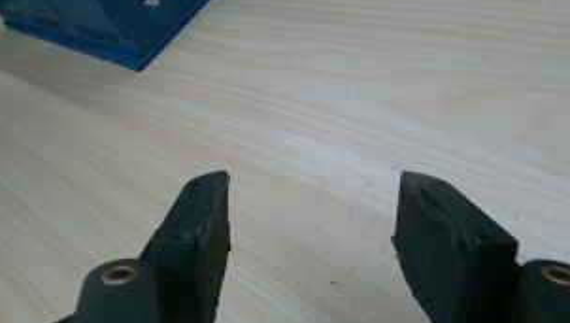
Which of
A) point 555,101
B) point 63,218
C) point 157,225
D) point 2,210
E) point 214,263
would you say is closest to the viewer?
point 214,263

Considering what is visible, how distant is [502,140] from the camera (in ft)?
0.543

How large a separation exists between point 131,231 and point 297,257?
90mm

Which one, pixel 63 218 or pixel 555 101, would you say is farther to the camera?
pixel 63 218

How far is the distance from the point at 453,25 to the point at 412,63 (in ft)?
0.100

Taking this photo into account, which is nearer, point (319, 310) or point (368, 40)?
point (319, 310)

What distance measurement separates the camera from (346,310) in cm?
14.6

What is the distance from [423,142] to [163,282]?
0.136m

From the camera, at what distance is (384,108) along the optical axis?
19.5 centimetres

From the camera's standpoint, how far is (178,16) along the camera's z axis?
0.298m

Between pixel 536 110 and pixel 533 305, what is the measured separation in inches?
5.16

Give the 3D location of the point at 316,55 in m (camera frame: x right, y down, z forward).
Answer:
(0.017, -0.059, 0.233)

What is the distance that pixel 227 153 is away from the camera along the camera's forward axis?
211 millimetres

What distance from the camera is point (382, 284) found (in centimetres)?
14.7

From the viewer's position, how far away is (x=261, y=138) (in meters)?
0.210

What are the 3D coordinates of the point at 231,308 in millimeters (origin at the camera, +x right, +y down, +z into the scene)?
(-21, 59, 160)

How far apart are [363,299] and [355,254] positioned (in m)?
0.018

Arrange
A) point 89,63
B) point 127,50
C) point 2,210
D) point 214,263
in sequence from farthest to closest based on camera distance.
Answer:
1. point 89,63
2. point 127,50
3. point 2,210
4. point 214,263

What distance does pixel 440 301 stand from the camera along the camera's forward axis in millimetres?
80

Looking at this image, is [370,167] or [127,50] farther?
[127,50]

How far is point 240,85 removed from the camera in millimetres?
240

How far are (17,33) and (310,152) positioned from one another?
0.372 meters

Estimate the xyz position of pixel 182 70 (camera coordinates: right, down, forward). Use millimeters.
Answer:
(-67, -59, 269)
